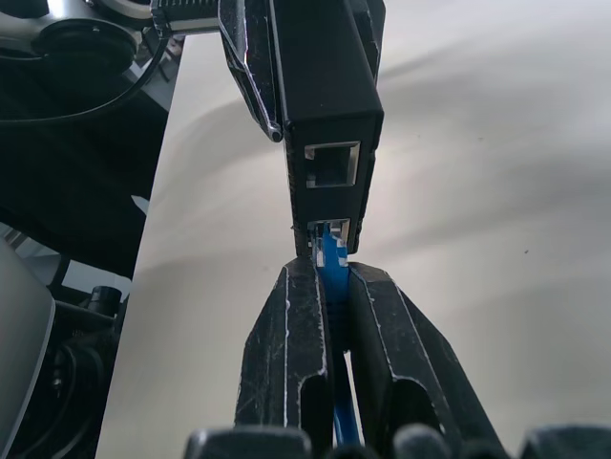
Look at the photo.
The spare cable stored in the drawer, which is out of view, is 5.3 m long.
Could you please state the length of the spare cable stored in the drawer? The spare cable stored in the drawer is 5.3 m long.
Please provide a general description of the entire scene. A gripper with worn black fingers holds a slim blue item at the end of a black box-shaped device. A pale, smooth surface lies behind them, and dark equipment with cables is visible along the left side.
Not the pixel distance, the real one: how far is pixel (129, 366) from the box at (326, 95)? Answer in a sentence. The distance of pixel (129, 366) from the box at (326, 95) is about 23.5 cm.
Checking: how far is the box at (326, 95) from my camera right now? Answer in a sentence. The distance from the camera to the box at (326, 95) comes out to 7.9 cm.
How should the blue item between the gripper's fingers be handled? Grip it gently and avoid bending it sharply.
Estimate the true distance between pixel (480, 78) and pixel (452, 186). Answer in a sentence. The Euclidean distance from pixel (480, 78) to pixel (452, 186) measures 9.3 cm.
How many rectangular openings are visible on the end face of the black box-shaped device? There are two rectangular openings visible on the end face of the device.
